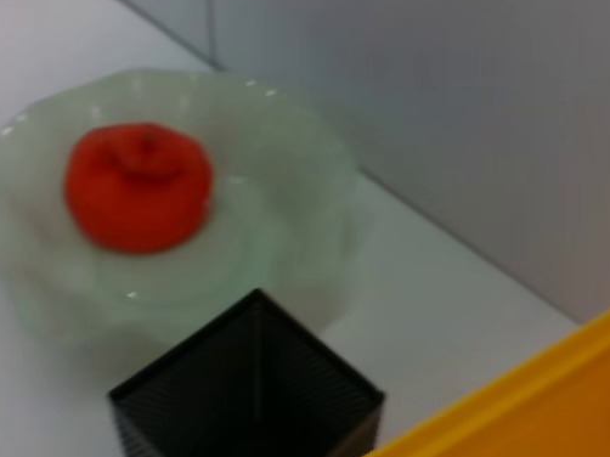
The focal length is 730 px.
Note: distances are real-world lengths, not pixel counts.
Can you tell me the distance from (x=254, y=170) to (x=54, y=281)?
145 millimetres

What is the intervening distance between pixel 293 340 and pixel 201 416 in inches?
2.19

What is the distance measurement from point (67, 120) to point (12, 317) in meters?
0.126

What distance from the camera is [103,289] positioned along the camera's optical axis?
435 millimetres

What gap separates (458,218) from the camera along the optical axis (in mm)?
466

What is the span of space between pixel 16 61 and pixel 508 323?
1.400 feet

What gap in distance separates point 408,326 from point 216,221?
0.462 feet

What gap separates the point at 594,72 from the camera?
343mm

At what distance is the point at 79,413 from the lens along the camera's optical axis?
383 mm

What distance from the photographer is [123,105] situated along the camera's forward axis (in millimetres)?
485

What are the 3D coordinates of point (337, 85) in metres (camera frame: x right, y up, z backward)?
(0.021, 0.095, -0.490)

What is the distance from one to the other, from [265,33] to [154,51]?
12.9 cm

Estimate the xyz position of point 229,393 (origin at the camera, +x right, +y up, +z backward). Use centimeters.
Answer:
(-3.4, -7.4, -33.0)

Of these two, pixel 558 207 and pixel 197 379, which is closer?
pixel 197 379

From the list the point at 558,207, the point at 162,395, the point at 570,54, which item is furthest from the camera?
the point at 558,207

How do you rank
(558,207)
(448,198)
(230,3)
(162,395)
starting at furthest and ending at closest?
(230,3) > (448,198) > (558,207) > (162,395)

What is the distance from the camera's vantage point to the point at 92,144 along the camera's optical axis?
0.432 metres

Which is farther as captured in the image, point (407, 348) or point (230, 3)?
point (230, 3)

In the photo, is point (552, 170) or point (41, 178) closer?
point (552, 170)

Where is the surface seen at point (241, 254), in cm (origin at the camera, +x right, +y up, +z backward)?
(-4.0, -1.6, -45.8)

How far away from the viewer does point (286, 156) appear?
47.3 cm

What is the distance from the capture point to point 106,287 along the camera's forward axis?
43.6cm

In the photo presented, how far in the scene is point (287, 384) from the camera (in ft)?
1.077
